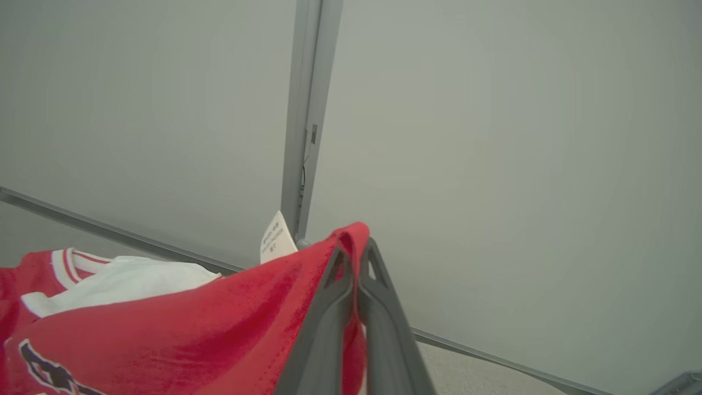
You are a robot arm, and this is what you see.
### Please tell me the depth of the spot at x=388, y=27 as seen from the camera.
0.403 m.

### Please tell me the depth of the spot at x=412, y=162 as seen from the camera.
0.489 m.

### Please tell me the depth of the spot at x=582, y=321 as seen from the camera.
0.548 m.

